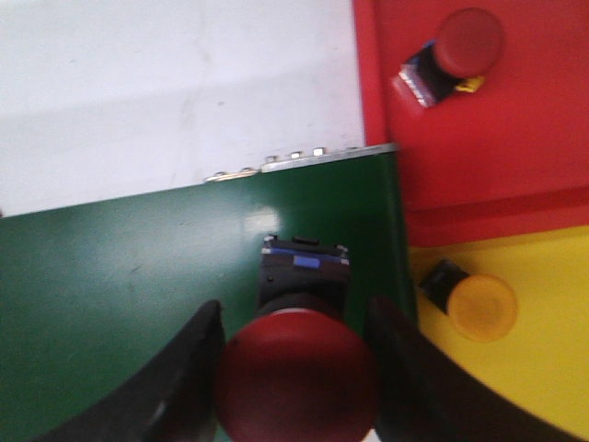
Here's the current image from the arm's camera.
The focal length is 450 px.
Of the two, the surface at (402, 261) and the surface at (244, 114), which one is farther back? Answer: The surface at (244, 114)
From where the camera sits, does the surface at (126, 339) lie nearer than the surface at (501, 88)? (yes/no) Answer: Yes
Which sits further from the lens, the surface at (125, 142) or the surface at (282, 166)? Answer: The surface at (125, 142)
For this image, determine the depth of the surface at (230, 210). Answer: 25.7cm
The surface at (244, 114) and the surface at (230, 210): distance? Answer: 9.9cm
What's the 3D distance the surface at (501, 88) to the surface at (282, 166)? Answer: 18.0cm
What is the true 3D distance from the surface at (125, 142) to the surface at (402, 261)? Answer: 21.0cm
